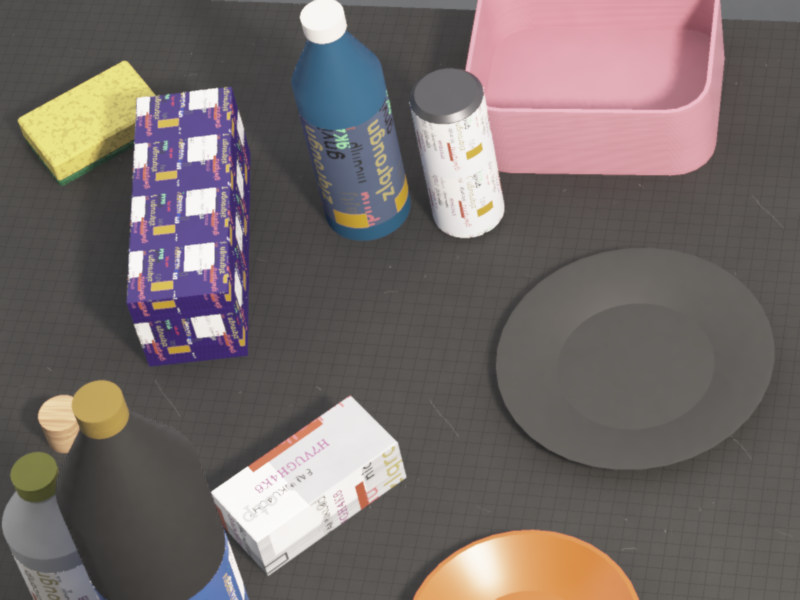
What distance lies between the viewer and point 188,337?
1.929 metres

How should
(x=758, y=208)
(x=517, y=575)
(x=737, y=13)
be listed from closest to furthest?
(x=517, y=575) → (x=758, y=208) → (x=737, y=13)

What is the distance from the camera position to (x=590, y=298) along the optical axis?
1.924 meters

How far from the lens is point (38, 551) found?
1720mm

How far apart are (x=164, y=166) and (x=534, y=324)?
29.8 cm

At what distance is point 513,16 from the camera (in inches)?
82.42

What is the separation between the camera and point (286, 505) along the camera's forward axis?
71.17 inches

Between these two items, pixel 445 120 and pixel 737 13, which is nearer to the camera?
pixel 445 120

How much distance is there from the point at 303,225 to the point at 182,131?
4.54 inches

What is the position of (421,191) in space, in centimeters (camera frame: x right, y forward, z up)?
(1.6, 202.2, 8.1)

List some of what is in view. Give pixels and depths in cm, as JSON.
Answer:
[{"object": "box", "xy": [190, 228], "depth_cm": 193.1}, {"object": "sponge", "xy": [86, 123], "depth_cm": 208.1}]

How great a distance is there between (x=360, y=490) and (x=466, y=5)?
1580 mm

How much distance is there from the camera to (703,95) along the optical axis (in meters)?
1.949

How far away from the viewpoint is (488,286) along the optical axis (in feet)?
6.416

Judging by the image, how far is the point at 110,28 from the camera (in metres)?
2.180

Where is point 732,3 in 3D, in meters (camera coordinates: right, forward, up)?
(0.403, 3.267, 0.360)

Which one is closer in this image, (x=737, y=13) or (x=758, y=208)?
(x=758, y=208)

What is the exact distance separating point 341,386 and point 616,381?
0.197 meters
